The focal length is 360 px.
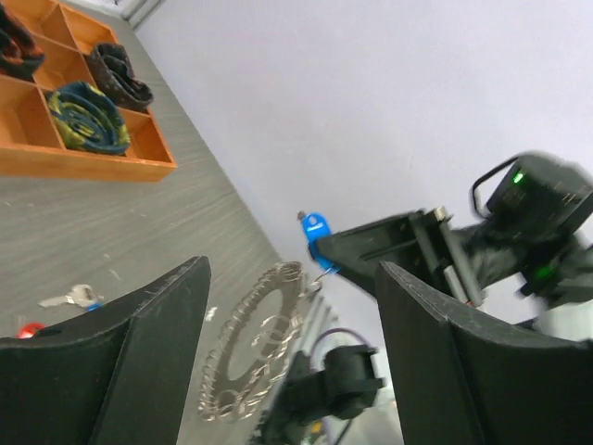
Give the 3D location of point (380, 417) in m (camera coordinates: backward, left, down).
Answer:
(-0.793, -0.184, 0.426)

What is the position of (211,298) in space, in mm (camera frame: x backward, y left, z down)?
(-535, 125, 109)

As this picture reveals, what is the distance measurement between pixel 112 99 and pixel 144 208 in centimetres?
15.1

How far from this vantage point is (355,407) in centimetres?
47.9

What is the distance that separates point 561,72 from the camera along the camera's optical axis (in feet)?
1.998

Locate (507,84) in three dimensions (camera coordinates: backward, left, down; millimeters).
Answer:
(-635, -372, -246)

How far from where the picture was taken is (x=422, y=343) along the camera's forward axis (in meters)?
0.095

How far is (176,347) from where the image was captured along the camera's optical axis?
108 mm

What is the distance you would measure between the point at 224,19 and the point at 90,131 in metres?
0.433

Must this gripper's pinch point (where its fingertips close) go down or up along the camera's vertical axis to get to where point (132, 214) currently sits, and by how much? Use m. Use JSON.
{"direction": "up", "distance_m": 0.030}

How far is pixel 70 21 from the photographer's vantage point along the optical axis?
0.523m

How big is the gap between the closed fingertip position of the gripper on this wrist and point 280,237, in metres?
0.670

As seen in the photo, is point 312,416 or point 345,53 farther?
point 345,53

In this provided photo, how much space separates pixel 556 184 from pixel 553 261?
0.084m

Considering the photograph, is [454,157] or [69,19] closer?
[69,19]

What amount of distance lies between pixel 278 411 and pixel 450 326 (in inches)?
19.94

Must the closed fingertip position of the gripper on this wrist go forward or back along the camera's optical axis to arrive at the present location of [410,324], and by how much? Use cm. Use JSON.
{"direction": "back", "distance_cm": 4.6}

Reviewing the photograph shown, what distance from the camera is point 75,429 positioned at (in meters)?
0.064

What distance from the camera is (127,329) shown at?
77 millimetres

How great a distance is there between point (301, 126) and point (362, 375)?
490 millimetres

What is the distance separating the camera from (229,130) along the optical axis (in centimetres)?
79.1

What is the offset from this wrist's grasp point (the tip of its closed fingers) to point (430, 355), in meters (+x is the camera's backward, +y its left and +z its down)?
(0.061, -0.035, 0.015)

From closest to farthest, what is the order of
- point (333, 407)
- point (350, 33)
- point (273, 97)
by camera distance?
point (333, 407) < point (350, 33) < point (273, 97)

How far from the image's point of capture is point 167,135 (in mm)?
648

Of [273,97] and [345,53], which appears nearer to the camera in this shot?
[345,53]

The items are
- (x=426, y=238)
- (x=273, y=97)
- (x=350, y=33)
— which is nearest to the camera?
(x=426, y=238)

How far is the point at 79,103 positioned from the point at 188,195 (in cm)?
22.2
